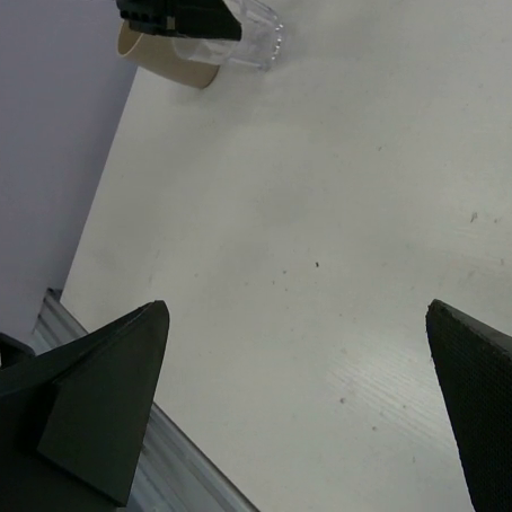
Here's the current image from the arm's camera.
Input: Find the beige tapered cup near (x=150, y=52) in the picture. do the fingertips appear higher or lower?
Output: lower
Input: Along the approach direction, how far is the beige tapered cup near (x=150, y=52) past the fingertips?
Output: 402 mm
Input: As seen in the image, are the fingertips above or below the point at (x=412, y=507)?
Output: above
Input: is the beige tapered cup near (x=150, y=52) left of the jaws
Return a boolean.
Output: true
